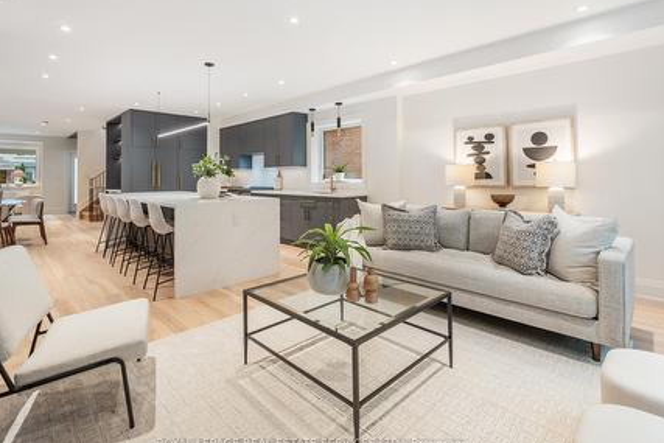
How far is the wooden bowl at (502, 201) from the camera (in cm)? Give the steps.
Edge pixels: (490, 197), (515, 197)
Physical span ~ 30.6 cm
Span in pixels = 515 - 490 = 25 px
Focal length ~ 330 px
Distance from the camera = focal length * physical span / span in pixels = 330 * 30.6 / 25 = 403.9 cm
